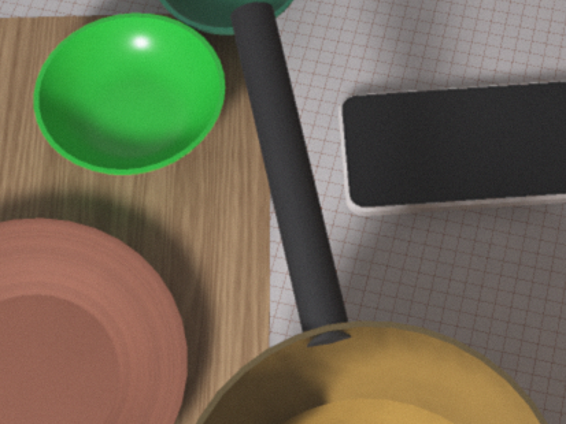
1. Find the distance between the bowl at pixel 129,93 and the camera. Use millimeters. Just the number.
743
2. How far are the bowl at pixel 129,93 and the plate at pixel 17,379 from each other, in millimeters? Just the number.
183
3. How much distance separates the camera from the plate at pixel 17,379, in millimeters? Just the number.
663
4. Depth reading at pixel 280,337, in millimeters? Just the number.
672
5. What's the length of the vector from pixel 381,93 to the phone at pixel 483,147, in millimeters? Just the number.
67
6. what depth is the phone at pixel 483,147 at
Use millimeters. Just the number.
711
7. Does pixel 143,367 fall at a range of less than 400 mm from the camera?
No.
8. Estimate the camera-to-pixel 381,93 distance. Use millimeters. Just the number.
731
